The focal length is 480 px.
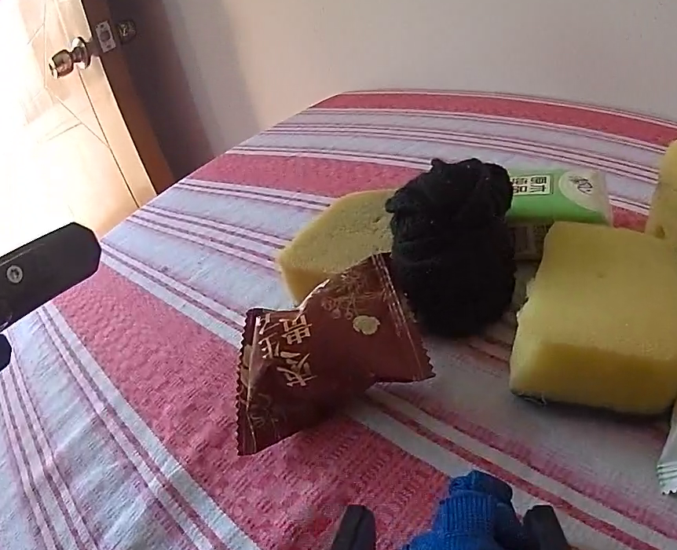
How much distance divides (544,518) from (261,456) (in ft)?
0.309

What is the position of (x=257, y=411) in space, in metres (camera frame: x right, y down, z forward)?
(-0.026, 0.041, 0.146)

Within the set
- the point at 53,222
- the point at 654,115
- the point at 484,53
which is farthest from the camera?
the point at 53,222

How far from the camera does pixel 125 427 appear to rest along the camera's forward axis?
0.185m

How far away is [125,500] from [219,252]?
0.159 m

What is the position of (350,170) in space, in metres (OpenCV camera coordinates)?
(0.006, -0.072, 0.327)

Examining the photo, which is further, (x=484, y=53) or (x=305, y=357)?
(x=484, y=53)

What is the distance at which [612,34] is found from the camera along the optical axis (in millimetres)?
314

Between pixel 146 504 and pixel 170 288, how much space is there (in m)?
0.141

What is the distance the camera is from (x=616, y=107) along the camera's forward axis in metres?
0.344

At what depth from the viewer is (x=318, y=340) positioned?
0.145m

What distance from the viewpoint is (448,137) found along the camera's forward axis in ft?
1.101

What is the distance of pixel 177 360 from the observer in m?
0.209

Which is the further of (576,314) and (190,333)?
(190,333)

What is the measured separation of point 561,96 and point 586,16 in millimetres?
83

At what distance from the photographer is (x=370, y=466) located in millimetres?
133

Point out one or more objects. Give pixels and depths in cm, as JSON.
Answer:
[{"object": "brown snack packet", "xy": [323, 346], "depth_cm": 14.4}, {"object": "green tissue pack", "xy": [558, 193], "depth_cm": 17.8}, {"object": "black scrunchie", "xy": [454, 253], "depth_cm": 14.7}]

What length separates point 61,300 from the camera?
0.324 metres
